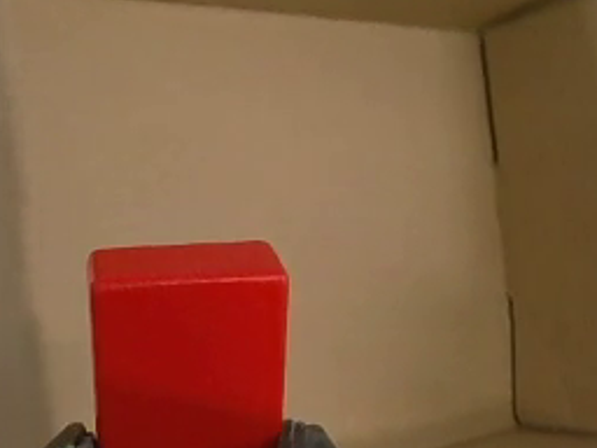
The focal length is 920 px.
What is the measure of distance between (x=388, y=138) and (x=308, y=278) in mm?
72

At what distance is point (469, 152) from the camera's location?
0.414 m

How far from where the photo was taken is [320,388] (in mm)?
346

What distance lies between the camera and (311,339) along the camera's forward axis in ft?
1.132

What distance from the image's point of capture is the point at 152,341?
129 mm

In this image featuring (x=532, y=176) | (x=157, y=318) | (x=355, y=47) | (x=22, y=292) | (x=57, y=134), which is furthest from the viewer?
(x=532, y=176)

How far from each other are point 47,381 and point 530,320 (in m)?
0.254

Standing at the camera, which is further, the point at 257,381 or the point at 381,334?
the point at 381,334

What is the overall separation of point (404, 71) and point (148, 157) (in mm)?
132

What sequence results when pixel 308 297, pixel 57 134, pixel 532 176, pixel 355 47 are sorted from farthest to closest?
1. pixel 532 176
2. pixel 355 47
3. pixel 308 297
4. pixel 57 134

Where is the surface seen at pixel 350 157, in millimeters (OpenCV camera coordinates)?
(20, -25, 368)

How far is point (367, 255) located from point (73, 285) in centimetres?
12.8

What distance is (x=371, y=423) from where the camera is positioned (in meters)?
0.361

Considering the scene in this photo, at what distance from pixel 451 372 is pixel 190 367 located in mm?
278

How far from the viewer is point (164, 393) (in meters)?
0.132

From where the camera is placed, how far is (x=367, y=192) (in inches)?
14.64

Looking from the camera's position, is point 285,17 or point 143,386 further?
point 285,17

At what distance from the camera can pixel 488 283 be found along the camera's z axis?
414mm

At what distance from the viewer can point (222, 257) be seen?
136mm

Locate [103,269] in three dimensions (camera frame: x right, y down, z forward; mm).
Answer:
(-28, 7, 129)

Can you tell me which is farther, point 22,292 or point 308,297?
point 308,297

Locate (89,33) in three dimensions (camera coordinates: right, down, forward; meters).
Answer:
(-0.068, -0.061, 0.301)

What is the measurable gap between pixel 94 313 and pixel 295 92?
0.778 ft
